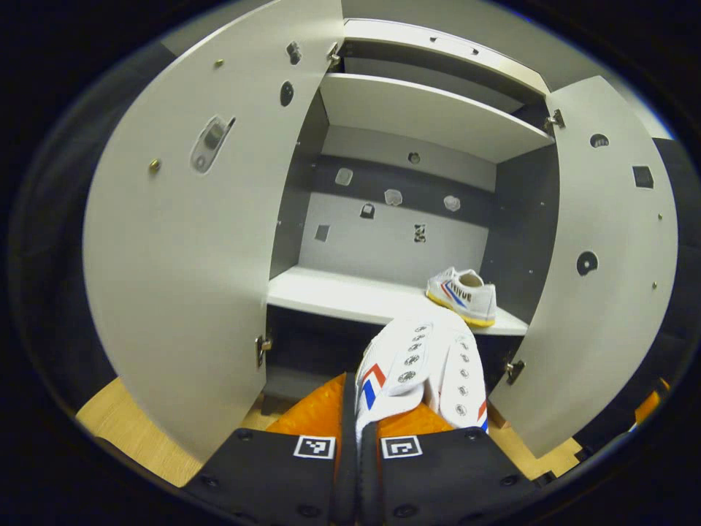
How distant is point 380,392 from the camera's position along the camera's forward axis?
0.313 ft

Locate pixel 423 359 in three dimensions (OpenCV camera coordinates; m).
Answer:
(0.039, 0.059, 0.113)

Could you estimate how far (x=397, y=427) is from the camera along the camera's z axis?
7.1 centimetres

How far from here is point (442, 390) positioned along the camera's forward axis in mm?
93

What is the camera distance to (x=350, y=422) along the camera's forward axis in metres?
0.074

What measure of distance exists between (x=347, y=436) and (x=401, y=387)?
41 mm

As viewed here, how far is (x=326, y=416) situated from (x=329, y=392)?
23 mm

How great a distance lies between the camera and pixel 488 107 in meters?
0.234

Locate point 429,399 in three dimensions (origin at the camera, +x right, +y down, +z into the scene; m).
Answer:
(0.038, 0.075, 0.090)

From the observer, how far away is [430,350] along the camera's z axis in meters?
0.120

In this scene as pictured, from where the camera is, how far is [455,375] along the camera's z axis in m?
0.103

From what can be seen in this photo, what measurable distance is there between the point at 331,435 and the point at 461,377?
0.077 meters

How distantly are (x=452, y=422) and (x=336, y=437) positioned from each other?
0.053m

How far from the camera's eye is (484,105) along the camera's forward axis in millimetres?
234

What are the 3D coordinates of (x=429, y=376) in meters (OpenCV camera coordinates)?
(0.040, 0.066, 0.102)

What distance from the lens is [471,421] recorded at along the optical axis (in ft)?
0.246
